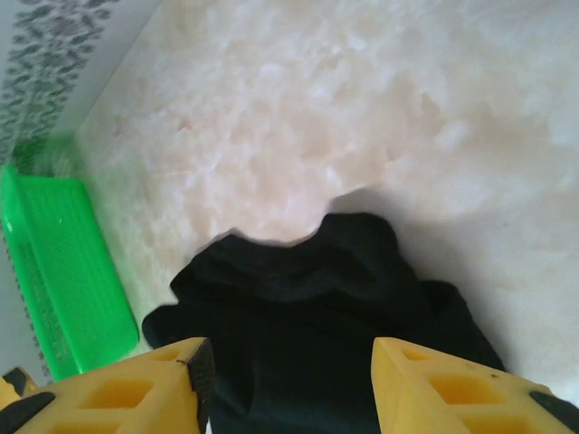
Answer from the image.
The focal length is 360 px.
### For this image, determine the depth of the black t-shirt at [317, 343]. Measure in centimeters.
The camera is 23 centimeters from the black t-shirt at [317, 343].

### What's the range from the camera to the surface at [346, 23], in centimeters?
It's roughly 21 centimeters from the lens.

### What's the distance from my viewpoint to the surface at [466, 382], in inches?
3 inches from the camera.

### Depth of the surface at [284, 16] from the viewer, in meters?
0.24 meters from the camera.

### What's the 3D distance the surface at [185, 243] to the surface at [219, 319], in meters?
0.13 meters or so.

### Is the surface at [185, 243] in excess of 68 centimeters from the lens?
nope

